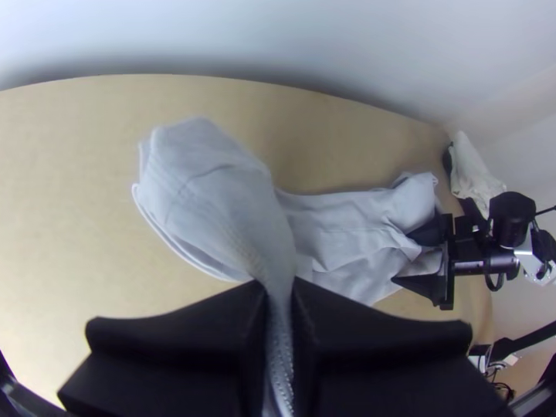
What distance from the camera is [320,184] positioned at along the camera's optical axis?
1.214ft

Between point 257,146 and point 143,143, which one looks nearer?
point 143,143

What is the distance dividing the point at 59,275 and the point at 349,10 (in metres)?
0.551

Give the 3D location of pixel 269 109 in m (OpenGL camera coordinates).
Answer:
(-0.012, 0.143, -0.366)

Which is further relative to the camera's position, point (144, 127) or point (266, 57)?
point (266, 57)

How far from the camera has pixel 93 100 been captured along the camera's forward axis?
0.240m

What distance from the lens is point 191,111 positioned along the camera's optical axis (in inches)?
11.87

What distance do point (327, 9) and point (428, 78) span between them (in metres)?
0.431

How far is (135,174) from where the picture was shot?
9.78 inches

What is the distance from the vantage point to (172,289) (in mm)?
236

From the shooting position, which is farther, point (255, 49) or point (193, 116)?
point (255, 49)

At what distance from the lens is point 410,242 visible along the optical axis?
39.2 centimetres

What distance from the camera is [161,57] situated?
1.216 ft

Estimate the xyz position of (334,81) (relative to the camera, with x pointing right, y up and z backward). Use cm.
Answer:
(13.3, 30.0, -56.8)

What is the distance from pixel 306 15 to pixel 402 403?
1.595 ft

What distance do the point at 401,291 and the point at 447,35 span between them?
0.570m

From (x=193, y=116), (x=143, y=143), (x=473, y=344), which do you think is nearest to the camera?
(x=143, y=143)

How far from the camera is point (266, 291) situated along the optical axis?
0.091 meters

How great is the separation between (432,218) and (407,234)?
58mm

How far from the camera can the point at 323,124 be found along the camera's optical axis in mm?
415

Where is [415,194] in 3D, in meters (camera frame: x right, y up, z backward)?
(0.233, 0.024, -0.410)

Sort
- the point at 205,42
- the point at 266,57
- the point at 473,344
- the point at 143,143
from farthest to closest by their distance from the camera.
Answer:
the point at 473,344
the point at 266,57
the point at 205,42
the point at 143,143

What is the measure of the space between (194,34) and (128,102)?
0.599 feet
